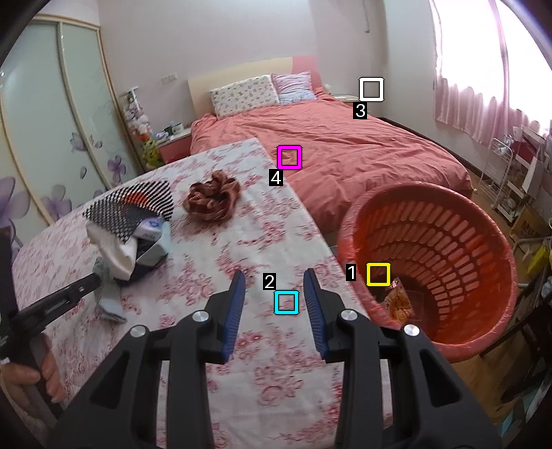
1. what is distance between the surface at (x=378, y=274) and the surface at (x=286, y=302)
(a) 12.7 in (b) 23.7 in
(a) 12.7 in
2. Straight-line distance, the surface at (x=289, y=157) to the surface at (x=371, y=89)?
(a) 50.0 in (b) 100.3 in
(b) 100.3 in
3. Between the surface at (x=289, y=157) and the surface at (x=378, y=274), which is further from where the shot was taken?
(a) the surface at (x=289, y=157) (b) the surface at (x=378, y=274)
(a) the surface at (x=289, y=157)
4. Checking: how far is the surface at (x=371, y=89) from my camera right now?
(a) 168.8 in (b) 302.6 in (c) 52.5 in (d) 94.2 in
(d) 94.2 in
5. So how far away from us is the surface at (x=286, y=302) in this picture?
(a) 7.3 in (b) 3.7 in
(a) 7.3 in
